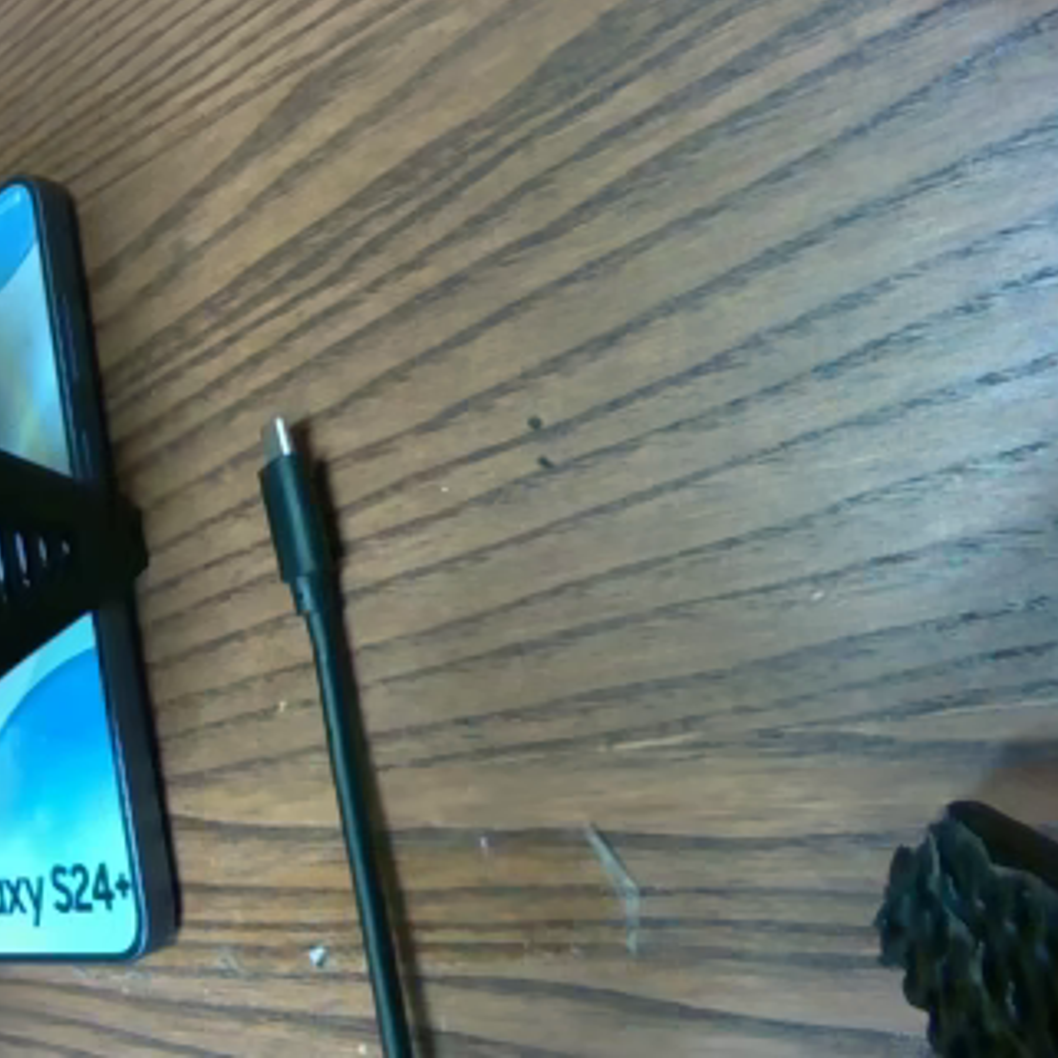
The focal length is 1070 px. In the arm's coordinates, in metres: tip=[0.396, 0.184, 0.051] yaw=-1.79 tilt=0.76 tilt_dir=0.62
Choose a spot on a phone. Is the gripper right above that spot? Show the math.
Phone: at (37, 766)
Where the gripper would land: (665, 736)
Gap right in the picture ≈ -0.127 m
Gap up in the picture ≈ -0.022 m
Picture right, in the arm's axes = (cos(yaw), sin(yaw)) = (cos(-1.79), sin(-1.79)) = (-0.217, -0.976)
Picture up, in the arm's axes = (-sin(yaw), cos(yaw)) = (0.976, -0.217)
Move = gap right × picture right + gap up × picture up = -0.127 × (-0.217, -0.976) + (-0.022) × (0.976, -0.217) = (0.006, 0.129) m
New position = tip + move = (0.396, 0.184) + (0.006, 0.129) = (0.402, 0.313) m
Distance to move = √(0.006² + 0.129²) = 0.129 m
Lined up (within 0.02 m)? 0.129 ≥ 0.02, so no
